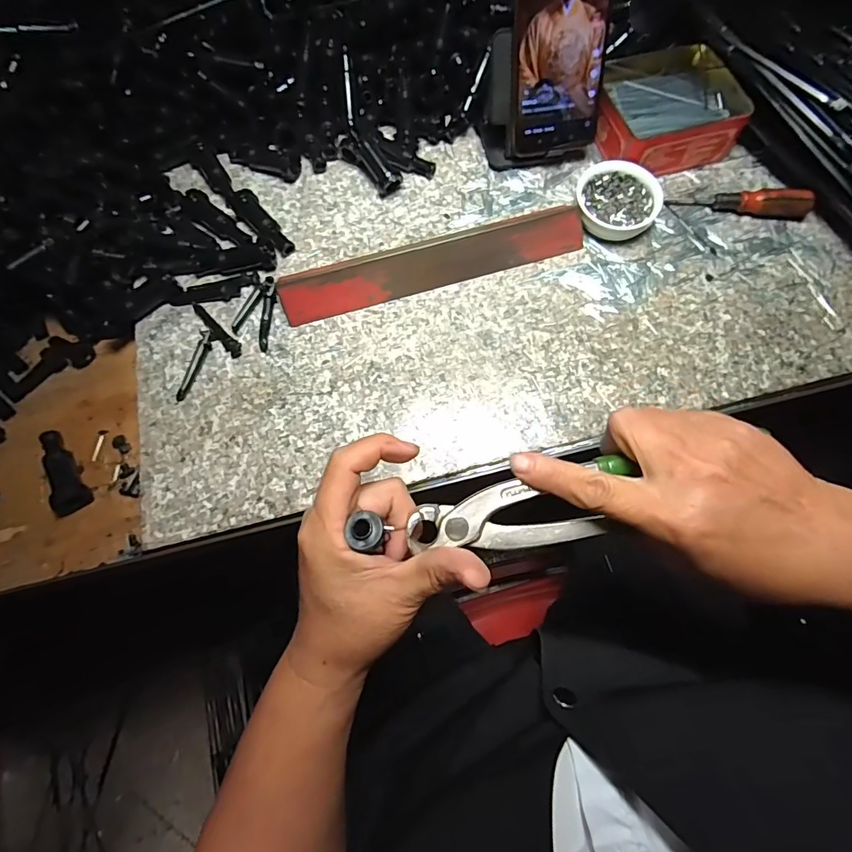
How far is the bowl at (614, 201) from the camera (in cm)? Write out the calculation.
Edges: (575, 200), (664, 200)
True size: about 7.8 cm
Size in the image = 664 - 575 = 89 px
Focal length: about 470 px
Depth = focal length * true size / size in the image = 470 * 7.8 / 89 = 41.2 cm
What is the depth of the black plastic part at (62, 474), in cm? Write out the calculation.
Edges: (42, 433), (76, 512)
True size: about 6.5 cm
Size in the image = sqrt((76 - 42)^2 + (512 - 433)^2) = 86 px
Depth = focal length * true size / size in the image = 470 * 6.5 / 86 = 35.5 cm
